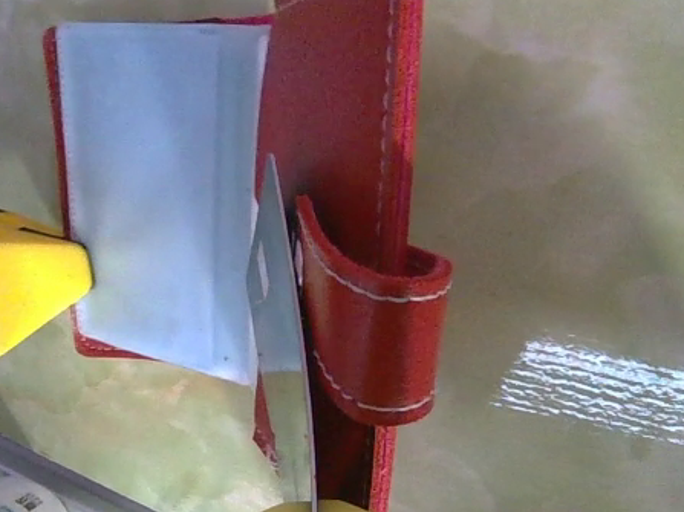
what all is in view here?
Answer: A red leather wallet with white stitching and a strap, clear plastic sleeves, yellow gripper tips, and part of a grey object at the bottom left, on a shiny marbled surface.
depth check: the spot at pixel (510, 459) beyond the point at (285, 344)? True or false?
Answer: True.
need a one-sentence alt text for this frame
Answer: Wrist-camera view of an open red leather card holder on a glossy greenish marbled surface, with a yellow gripper tip at the left edge.
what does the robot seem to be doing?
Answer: Handling a card or sleeve at an open wallet
